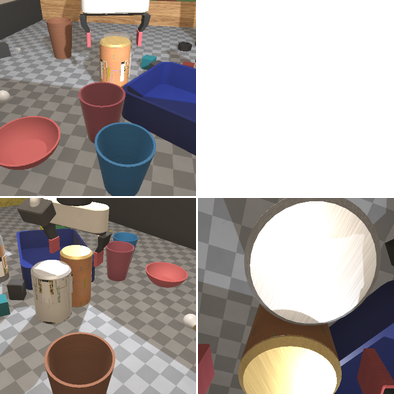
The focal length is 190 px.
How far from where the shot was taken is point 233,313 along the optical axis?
0.238 meters

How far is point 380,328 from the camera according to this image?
0.184 m

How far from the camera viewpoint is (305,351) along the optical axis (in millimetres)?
109

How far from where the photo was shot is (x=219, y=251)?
0.673 feet

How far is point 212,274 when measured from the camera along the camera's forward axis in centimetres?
21.6

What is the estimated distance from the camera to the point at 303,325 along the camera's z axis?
0.121 meters

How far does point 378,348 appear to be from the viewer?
261 mm

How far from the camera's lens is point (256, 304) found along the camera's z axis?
23.3 cm

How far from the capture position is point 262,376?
0.384 ft
